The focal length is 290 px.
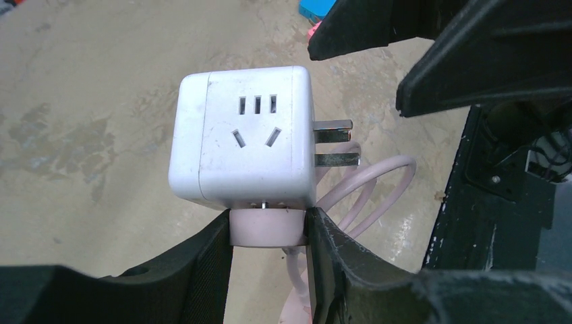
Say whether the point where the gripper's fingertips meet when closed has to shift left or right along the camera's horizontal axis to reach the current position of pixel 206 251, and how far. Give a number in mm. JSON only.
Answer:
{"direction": "left", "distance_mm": 19}

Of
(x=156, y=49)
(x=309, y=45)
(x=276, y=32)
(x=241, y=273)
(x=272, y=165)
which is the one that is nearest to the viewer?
(x=272, y=165)

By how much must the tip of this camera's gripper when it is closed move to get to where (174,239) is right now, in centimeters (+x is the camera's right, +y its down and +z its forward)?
(-12.1, 6.0, 17.3)

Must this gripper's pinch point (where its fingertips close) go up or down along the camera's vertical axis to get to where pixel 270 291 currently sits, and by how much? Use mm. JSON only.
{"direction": "down", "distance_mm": 110}

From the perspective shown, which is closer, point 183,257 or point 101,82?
point 183,257

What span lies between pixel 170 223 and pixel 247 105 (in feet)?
0.853

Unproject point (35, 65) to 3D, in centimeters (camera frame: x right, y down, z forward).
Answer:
(-36.7, -14.3, 41.2)

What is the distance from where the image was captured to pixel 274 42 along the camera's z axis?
1.502 ft

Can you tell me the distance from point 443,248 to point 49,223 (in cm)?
44.7

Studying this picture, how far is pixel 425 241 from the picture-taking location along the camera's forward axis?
338 millimetres

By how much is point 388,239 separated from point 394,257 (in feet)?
0.069

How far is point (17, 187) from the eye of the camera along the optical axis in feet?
1.100

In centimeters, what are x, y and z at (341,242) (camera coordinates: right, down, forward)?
(1.8, 2.7, 10.1)

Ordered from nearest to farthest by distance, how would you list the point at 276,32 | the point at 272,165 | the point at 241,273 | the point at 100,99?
the point at 272,165
the point at 241,273
the point at 100,99
the point at 276,32

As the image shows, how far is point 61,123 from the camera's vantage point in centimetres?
37.4

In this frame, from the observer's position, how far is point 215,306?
0.338 ft

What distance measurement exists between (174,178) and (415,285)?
0.096 metres

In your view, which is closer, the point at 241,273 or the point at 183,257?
the point at 183,257

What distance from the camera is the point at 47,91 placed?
0.394 metres

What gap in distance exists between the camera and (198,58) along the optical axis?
434 millimetres

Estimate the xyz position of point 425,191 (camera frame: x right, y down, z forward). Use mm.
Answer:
(171, 34, 364)

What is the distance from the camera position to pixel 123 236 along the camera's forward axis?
1.047 ft

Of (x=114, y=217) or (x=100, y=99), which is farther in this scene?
(x=100, y=99)

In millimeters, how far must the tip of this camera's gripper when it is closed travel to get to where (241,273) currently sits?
193

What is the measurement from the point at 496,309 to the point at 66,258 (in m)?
0.389

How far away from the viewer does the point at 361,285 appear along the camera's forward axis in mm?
62

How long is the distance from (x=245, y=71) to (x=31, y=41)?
503mm
